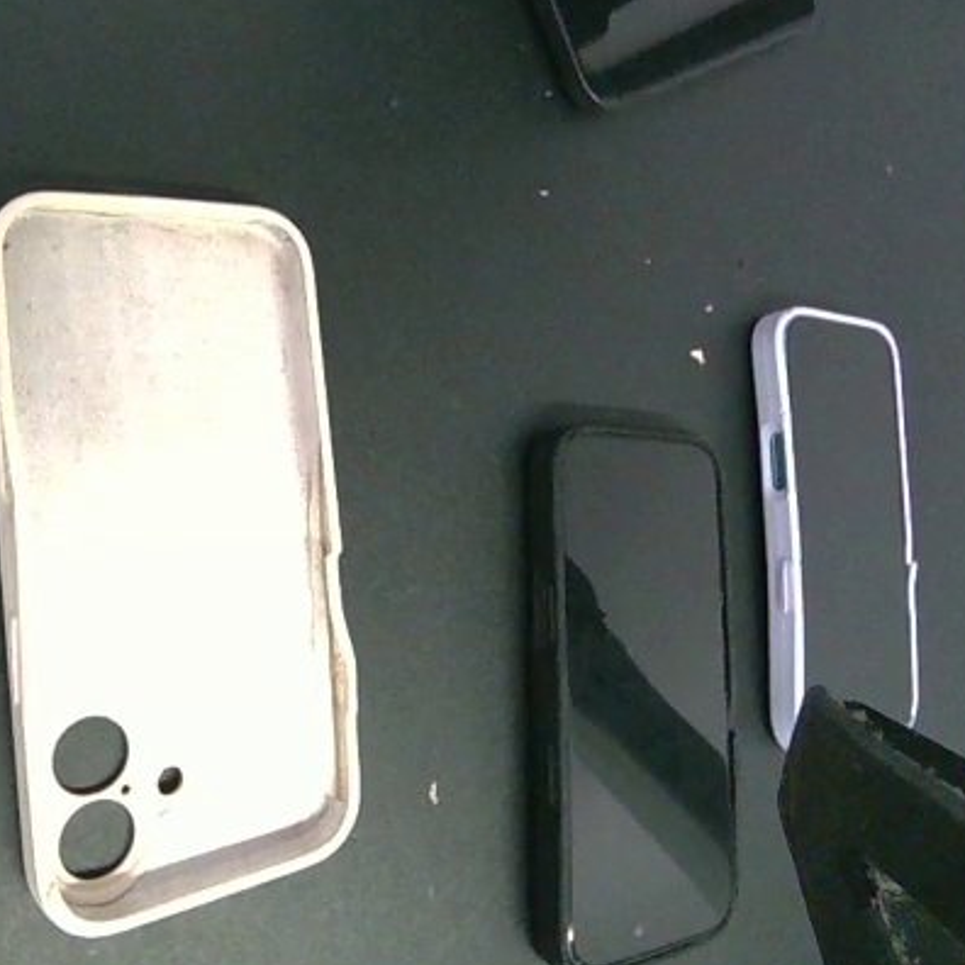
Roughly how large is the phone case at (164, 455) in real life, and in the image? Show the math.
Real size ≈ 15.3 cm
Edge pixels: (144, 197), (200, 901)
Apparent size = sqrt((200 - 144)^2 + (901 - 197)^2) = 706 px
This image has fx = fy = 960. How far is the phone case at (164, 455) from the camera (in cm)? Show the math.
Depth = focal length * real size / apparent size = 960 * 15.3 / 706 = 20.8 cm
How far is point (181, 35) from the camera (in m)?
0.227
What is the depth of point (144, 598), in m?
0.208
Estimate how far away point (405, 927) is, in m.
0.237
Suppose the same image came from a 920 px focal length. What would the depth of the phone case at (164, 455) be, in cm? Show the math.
Depth = focal length * real size / apparent size = 920 * 15.3 / 706 = 19.9 cm
